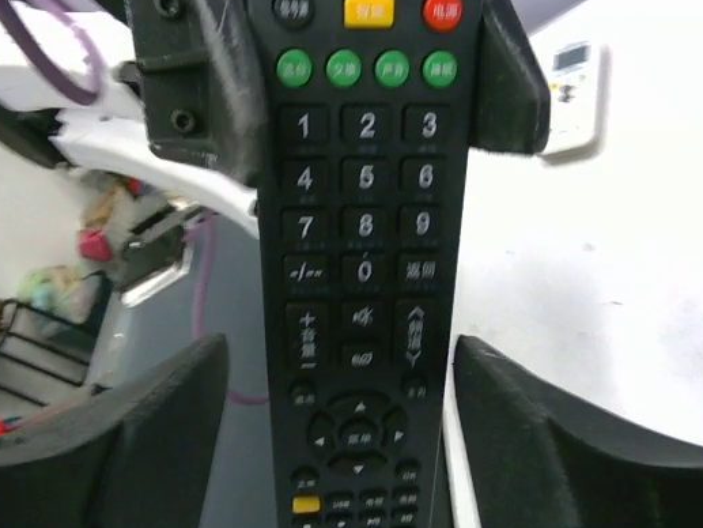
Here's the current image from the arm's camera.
The remote control located at 359,270 is at a depth of 0.127 m.
Looking at the spot at pixel 177,124 and the small white remote located at 577,93, the one further back is the small white remote located at 577,93.
From the lens, the spot at pixel 52,76 is about 0.336 m away.
Measured from the camera, the spot at pixel 692,34 is 0.443 m away.
In camera coordinates, the spot at pixel 468,427 has a depth of 0.130 m.
In this image, the depth of the spot at pixel 491,144 is roughly 0.117 m.
In camera coordinates, the spot at pixel 370,55 has a depth of 0.111 m.
